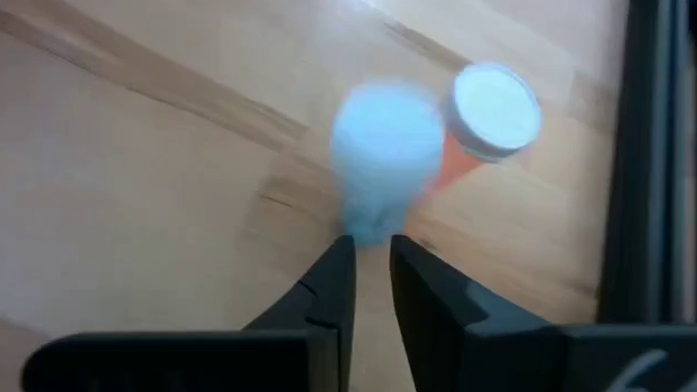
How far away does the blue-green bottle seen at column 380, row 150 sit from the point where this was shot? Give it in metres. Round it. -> 0.08
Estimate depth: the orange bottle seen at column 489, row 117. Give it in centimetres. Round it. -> 9
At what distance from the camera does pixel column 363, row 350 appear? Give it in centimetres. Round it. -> 13
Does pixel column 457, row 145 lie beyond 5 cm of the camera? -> yes
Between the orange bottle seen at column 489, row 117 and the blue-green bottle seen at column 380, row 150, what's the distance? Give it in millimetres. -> 31
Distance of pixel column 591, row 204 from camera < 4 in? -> no
